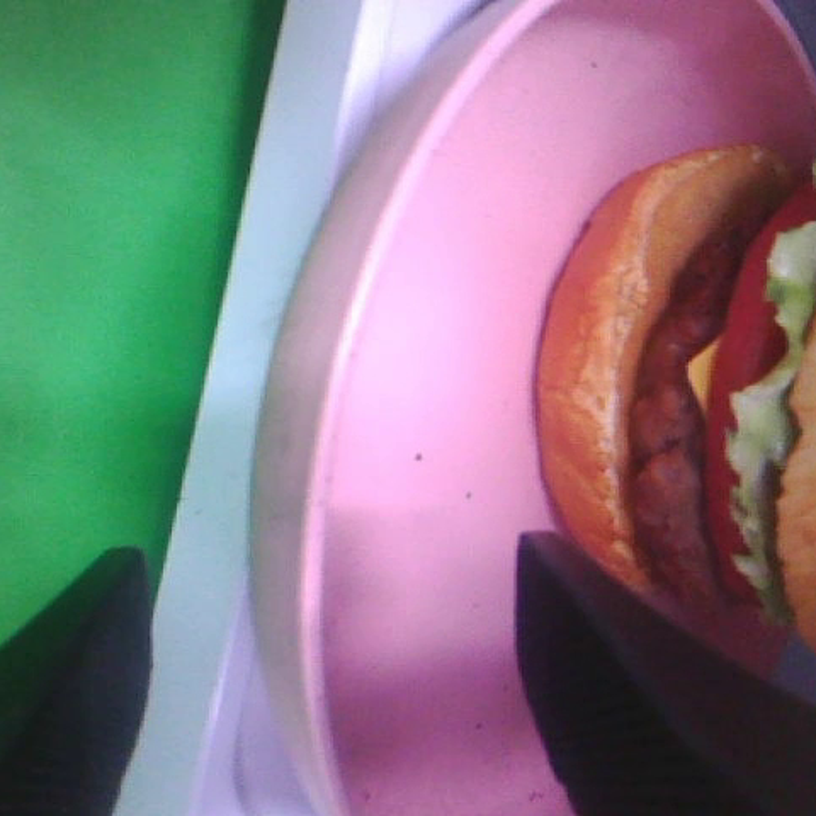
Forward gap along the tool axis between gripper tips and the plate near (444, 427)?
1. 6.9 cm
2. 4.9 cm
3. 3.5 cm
1.
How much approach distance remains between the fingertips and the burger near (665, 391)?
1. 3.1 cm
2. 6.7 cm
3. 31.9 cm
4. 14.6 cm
2.
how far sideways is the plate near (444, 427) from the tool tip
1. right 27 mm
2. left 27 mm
1.
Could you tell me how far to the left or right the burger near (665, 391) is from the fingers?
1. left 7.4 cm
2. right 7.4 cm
2.
